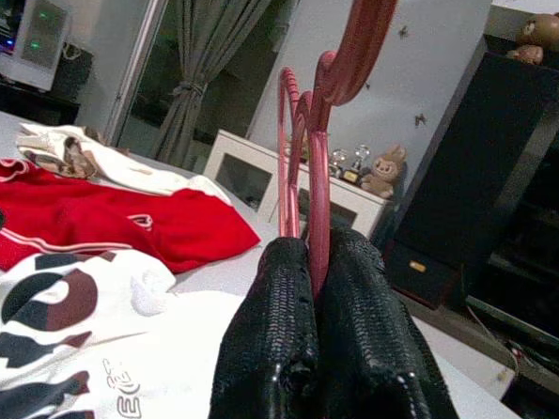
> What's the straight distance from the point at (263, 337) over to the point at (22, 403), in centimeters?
25.6
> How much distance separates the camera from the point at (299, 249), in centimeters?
8.3
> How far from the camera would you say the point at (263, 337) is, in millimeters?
60
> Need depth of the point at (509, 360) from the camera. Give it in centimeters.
120.5
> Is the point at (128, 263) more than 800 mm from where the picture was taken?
No.
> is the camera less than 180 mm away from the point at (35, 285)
No.
